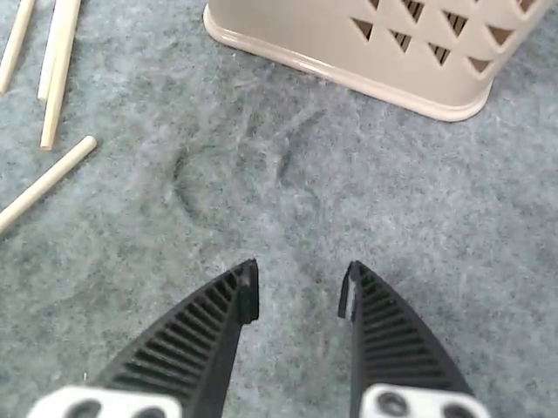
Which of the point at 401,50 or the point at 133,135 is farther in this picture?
the point at 133,135

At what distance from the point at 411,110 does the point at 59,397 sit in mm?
168

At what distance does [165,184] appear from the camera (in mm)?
172

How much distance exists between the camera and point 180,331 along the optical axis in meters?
0.10

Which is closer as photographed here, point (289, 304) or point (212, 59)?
point (289, 304)

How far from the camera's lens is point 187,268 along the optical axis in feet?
0.53

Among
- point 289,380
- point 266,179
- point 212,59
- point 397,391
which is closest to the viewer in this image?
point 397,391

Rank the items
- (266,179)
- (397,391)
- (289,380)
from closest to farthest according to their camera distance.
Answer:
1. (397,391)
2. (289,380)
3. (266,179)

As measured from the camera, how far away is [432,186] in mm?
172

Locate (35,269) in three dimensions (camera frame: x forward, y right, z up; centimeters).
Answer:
(16.0, -10.3, -2.4)

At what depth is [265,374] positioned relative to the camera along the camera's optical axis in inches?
5.79

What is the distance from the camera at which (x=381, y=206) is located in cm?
16.9

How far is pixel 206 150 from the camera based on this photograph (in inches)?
7.00

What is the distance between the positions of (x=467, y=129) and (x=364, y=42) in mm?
62

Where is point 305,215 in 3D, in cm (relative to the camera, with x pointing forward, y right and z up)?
(16.8, 0.7, -0.2)

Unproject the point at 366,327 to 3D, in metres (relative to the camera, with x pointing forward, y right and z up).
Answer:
(0.096, 0.019, -0.029)

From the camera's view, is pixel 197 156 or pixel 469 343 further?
pixel 197 156

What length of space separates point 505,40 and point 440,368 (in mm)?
118

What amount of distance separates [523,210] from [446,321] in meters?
0.06

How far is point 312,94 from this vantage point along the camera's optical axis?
18.7 cm

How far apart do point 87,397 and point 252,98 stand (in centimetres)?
14.4

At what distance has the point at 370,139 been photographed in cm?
17.9
